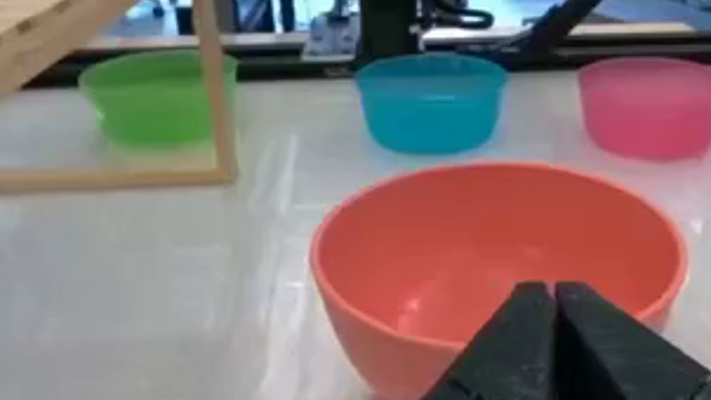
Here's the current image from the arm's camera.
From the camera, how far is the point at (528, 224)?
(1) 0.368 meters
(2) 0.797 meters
1
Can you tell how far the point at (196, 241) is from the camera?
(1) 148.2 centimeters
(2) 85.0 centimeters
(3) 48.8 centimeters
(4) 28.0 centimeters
3
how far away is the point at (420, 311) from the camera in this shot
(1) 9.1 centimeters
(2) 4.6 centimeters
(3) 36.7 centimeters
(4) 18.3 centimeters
3
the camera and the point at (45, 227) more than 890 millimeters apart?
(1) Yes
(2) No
2
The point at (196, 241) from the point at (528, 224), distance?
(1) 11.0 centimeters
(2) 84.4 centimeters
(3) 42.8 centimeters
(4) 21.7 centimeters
4
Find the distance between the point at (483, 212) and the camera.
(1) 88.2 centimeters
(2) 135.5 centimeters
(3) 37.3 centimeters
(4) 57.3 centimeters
3
